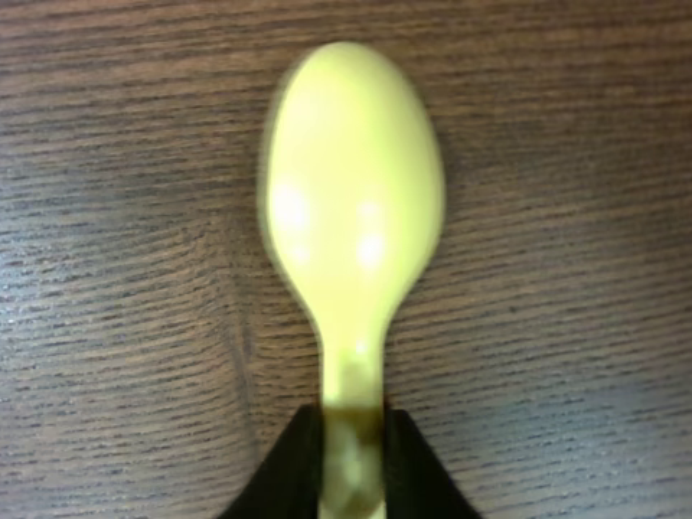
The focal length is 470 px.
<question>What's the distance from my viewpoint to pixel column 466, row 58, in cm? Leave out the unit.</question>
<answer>9.4</answer>
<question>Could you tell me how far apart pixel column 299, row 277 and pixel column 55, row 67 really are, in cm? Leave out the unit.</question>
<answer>6.2</answer>
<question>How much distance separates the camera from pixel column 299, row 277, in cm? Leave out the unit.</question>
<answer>8.8</answer>
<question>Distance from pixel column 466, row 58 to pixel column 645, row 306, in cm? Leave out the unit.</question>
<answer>6.5</answer>
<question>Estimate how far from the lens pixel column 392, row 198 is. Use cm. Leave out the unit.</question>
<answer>8.5</answer>
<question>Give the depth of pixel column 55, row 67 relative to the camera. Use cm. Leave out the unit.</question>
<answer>9.0</answer>
